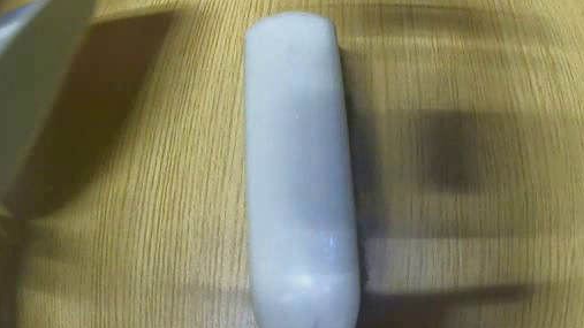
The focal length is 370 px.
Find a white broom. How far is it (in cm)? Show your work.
Position in the image: (298, 197)
Edge pixels: (251, 296), (361, 290)
Size in the image = √((361 - 251)² + (296 - 290)²) = 110 px
Physical size ≈ 3.3 cm
Depth = focal length · physical size / size in the image = 370 · 3.3 / 110 = 11.1 cm
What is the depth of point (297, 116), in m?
0.111
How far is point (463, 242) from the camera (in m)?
0.136
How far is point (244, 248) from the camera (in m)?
0.149
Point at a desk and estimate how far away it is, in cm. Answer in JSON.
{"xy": [535, 105], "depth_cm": 13.8}
